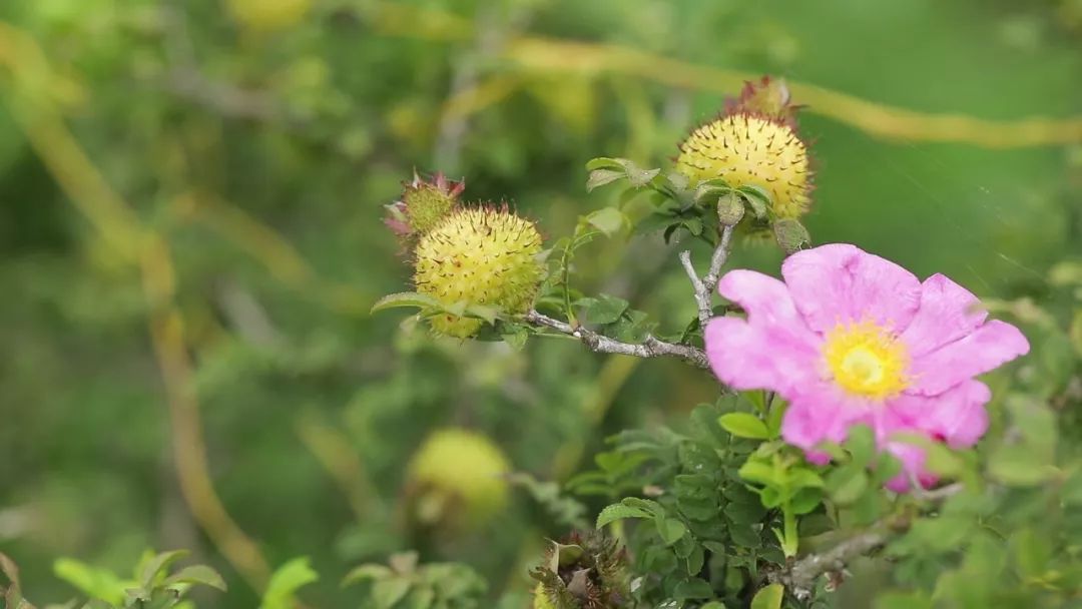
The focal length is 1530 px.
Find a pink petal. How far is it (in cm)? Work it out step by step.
Pixel: (851, 287)
Edge pixels: (782, 274), (919, 300)
Size in pixels = √((919 - 782)² + (300 - 274)²) = 139 px
Real size ≈ 2.9 cm
Depth = focal length × real size / size in pixels = 1530 × 2.9 / 139 = 31.9 cm
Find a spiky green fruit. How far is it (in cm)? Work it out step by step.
Pixel: (751, 159)
Edge pixels: (688, 136), (810, 179)
Size in pixels = √((810 - 688)² + (179 - 136)²) = 129 px
Real size ≈ 2.9 cm
Depth = focal length × real size / size in pixels = 1530 × 2.9 / 129 = 34.4 cm
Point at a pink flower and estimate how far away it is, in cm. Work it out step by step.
Pixel: (862, 352)
Edge pixels: (714, 320), (987, 387)
Size in pixels = √((987 - 714)² + (387 - 320)²) = 281 px
Real size ≈ 5.7 cm
Depth = focal length × real size / size in pixels = 1530 × 5.7 / 281 = 31.0 cm
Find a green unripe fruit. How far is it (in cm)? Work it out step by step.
Pixel: (478, 265)
Edge pixels: (422, 293), (539, 233)
Size in pixels = √((539 - 422)² + (293 - 233)²) = 131 px
Real size ≈ 2.8 cm
Depth = focal length × real size / size in pixels = 1530 × 2.8 / 131 = 32.7 cm
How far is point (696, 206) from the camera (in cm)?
34.2
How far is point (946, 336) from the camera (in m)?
0.315
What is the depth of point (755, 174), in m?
0.336
